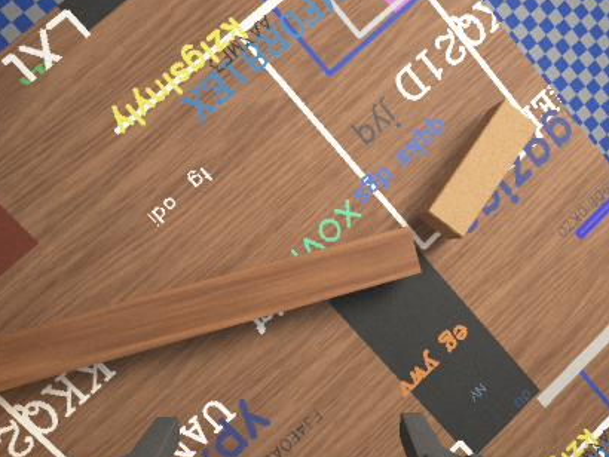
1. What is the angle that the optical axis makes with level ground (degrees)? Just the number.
82
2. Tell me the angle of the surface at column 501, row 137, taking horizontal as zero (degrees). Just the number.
0
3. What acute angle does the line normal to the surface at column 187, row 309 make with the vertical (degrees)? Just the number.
0
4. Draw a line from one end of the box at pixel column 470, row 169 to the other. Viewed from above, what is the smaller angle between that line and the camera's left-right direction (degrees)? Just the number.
55
